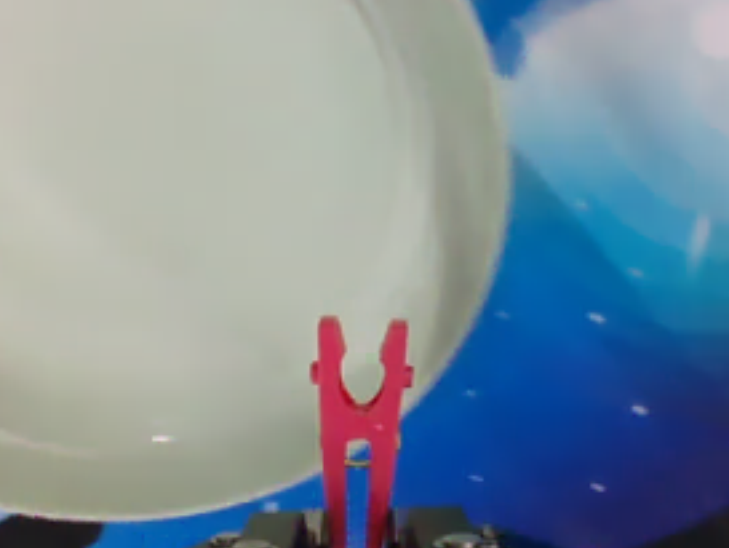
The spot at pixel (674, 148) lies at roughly 0.30 m from the camera.
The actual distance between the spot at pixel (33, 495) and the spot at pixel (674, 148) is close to 0.19 m.
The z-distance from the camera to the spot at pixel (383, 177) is 0.29 m.
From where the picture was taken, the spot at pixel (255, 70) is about 0.28 m away.
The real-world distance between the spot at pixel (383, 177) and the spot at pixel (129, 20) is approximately 0.07 m.
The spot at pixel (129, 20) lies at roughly 0.28 m from the camera.
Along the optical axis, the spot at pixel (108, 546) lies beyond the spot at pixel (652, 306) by 0.05 m.
